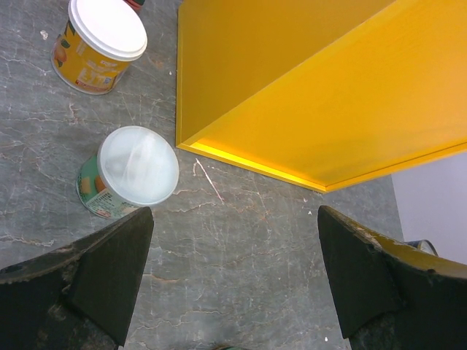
Set the gripper width for the white lid at (136, 160): how wide is it?
(A) 6.6 cm (B) 3.8 cm (C) 11.4 cm (D) 19.6 cm
-> A
Distance of the white lid at (136, 160) from the lens?
(A) 22.8 cm (B) 37.4 cm
-> A
